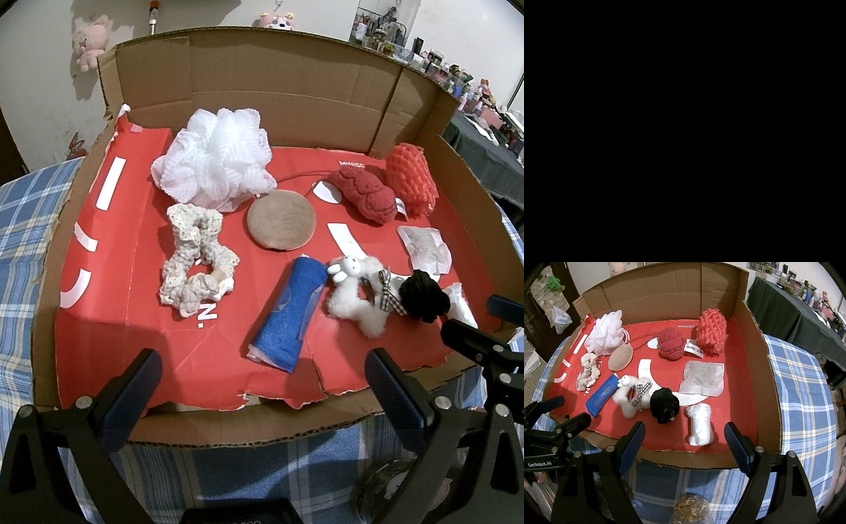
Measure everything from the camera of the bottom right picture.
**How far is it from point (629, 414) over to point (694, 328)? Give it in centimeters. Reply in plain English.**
The Euclidean distance from point (629, 414) to point (694, 328) measures 20.3 centimeters.

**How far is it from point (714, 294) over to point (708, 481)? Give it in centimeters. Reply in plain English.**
The Euclidean distance from point (714, 294) to point (708, 481) measures 29.8 centimeters.

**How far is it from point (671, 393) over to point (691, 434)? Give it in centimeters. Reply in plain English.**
The Euclidean distance from point (671, 393) to point (691, 434) measures 5.3 centimeters.

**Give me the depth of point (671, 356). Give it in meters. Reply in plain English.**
Along the camera's viewing axis, point (671, 356) is 0.183 meters out.

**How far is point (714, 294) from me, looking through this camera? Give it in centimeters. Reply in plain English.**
Point (714, 294) lies at roughly 17.7 centimeters from the camera.

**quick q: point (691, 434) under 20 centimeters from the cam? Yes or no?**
yes

